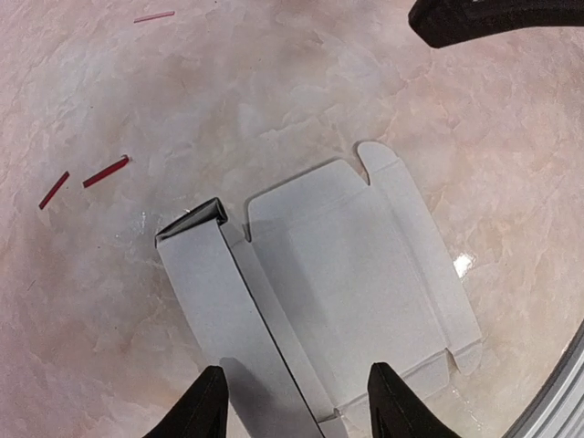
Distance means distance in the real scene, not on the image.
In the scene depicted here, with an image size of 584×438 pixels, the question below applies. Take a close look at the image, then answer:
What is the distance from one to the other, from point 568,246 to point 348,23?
24.3cm

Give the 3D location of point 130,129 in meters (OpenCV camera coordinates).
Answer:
(-0.109, -0.061, 0.192)

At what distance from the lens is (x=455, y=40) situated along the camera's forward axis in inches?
2.95

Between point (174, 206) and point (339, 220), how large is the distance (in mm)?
99

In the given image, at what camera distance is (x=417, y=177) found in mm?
192

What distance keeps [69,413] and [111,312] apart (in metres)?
0.098

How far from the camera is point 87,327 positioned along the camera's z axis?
0.176m

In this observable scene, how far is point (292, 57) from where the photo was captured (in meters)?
0.200

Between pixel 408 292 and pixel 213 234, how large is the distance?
0.130 metres

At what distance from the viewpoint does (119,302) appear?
0.179 meters

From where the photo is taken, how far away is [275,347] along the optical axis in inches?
3.90

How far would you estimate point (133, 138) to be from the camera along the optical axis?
19.1 centimetres

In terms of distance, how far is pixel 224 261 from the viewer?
0.103 meters

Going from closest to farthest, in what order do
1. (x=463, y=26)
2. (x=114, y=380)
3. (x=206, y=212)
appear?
(x=463, y=26), (x=206, y=212), (x=114, y=380)

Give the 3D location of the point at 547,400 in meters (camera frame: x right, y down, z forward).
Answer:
(0.205, 0.146, 0.173)

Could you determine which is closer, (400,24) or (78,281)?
(78,281)

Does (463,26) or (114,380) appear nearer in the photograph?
(463,26)
